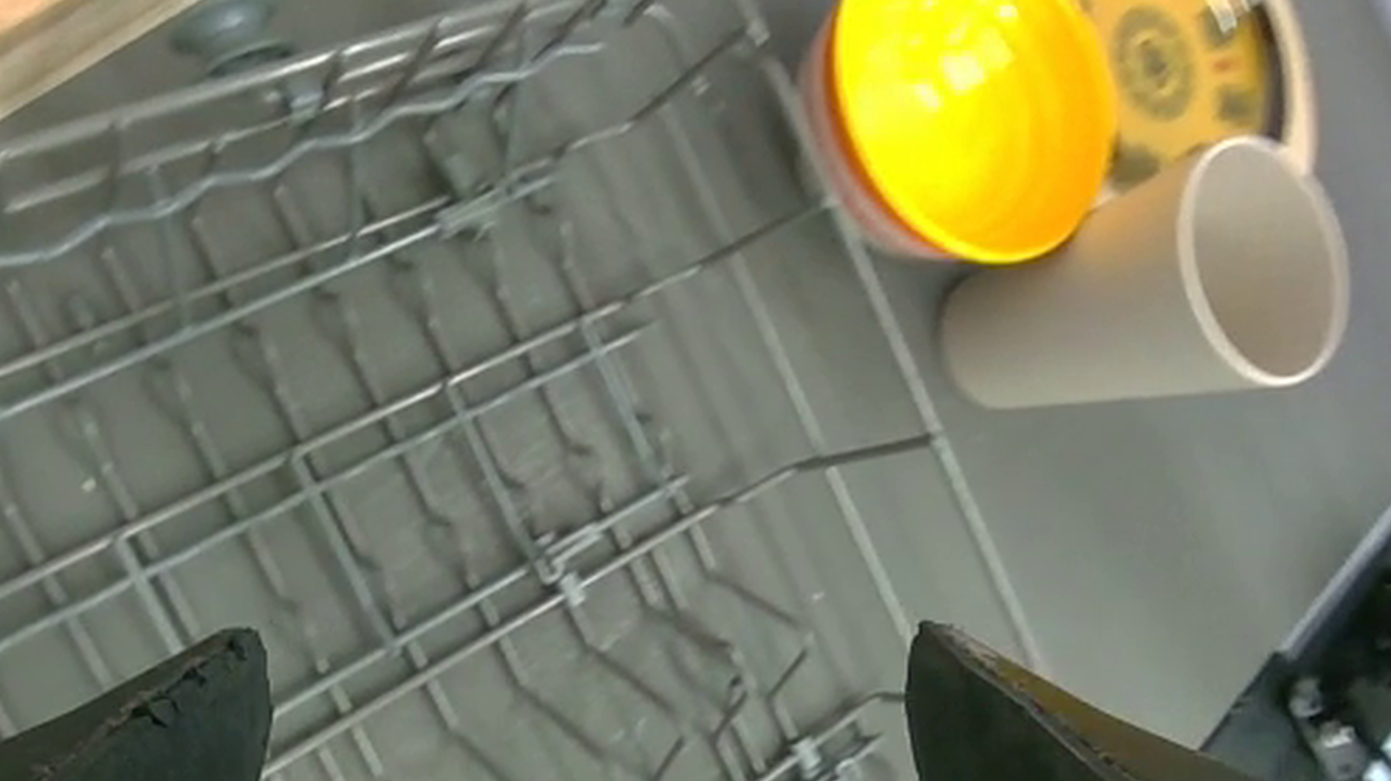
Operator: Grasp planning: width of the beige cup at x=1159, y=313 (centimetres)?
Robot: 7.3
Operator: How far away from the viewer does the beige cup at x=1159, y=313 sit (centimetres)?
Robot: 37.0
